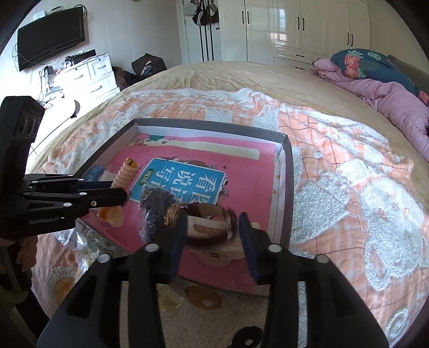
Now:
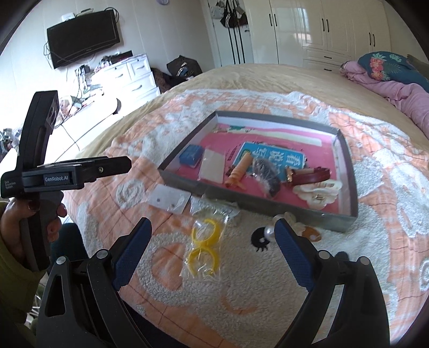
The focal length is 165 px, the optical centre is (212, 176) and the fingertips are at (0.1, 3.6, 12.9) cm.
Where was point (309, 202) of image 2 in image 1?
[202, 257]
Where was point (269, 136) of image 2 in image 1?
[189, 148]
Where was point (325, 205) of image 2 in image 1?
[227, 262]
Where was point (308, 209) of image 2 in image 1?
[187, 277]
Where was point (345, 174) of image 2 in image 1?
[282, 205]
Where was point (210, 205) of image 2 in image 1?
[87, 246]
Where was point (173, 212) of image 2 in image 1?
[67, 245]
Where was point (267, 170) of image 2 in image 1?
[150, 208]
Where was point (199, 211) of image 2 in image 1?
[81, 249]
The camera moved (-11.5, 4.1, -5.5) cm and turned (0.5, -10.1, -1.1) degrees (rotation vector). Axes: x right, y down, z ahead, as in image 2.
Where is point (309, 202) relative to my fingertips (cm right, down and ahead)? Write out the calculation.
Match in image 1: (202, 257)
Lens distortion: too large to triangulate
Depth by eye ≈ 19.8 cm
Right of the camera ≈ 13.4 cm
Down from the camera ≈ 3.6 cm
From the fingertips = (right, down, depth) - fingertips = (13.4, 3.6, 19.8) - (0.1, 3.6, 12.9) = (13.3, 0.0, 6.9) cm
If I closed now, would that point be between the fingertips? no
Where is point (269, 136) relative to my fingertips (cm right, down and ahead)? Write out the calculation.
Match in image 1: (189, 148)
Lens distortion: too large to triangulate
Depth by eye ≈ 33.5 cm
Right of the camera ≈ 12.3 cm
Down from the camera ≈ -8.6 cm
From the fingertips = (right, down, depth) - fingertips = (12.3, -8.6, 33.5) - (0.1, 3.6, 12.9) = (12.2, -12.2, 20.6) cm
If I closed now, would that point be between the fingertips? no
